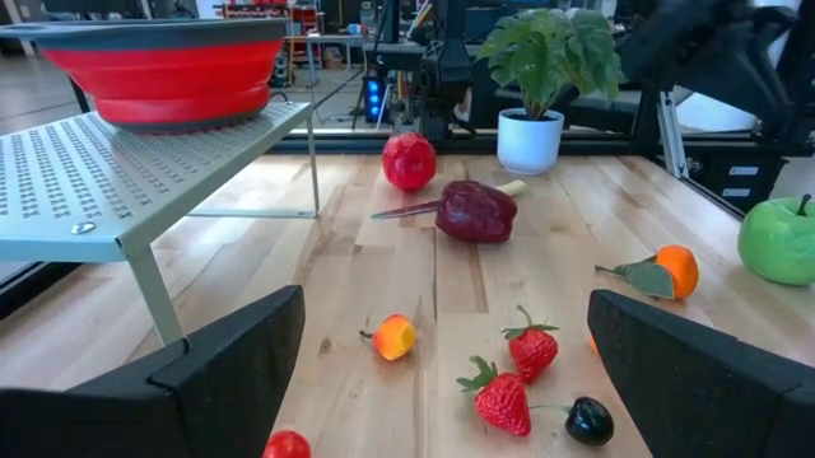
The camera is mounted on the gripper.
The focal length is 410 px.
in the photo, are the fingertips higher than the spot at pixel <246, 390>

Yes.

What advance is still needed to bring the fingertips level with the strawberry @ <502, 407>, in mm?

Something like 101mm.

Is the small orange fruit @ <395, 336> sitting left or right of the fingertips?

The small orange fruit @ <395, 336>? left.

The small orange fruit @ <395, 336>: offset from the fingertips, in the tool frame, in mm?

Shift 22mm left, 120mm down and 163mm forward.

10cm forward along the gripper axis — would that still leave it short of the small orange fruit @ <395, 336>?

Yes.

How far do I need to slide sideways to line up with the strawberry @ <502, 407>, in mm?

Estimate: 45mm right.

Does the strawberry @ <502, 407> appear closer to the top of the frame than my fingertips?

No.

